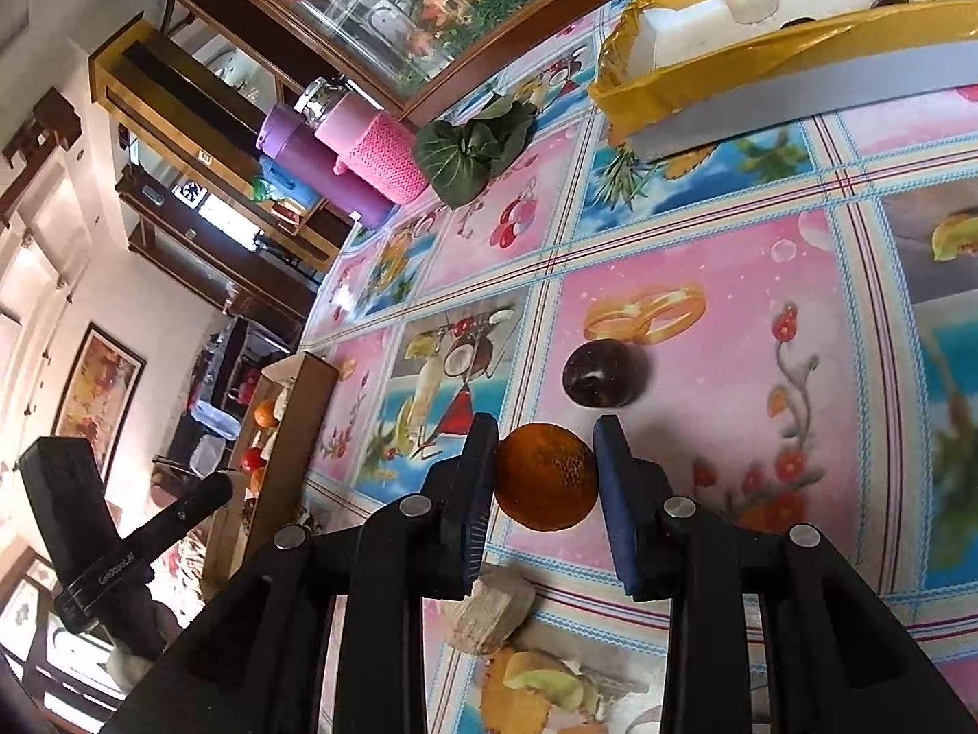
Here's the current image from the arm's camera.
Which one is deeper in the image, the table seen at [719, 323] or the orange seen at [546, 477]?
The table

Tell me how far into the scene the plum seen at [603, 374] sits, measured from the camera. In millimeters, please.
Approximately 139 mm

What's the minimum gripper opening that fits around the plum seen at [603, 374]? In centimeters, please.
Approximately 3.2 cm

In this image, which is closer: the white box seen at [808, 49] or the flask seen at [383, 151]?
The white box

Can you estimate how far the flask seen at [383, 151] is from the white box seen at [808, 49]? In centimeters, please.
Approximately 42.2 cm

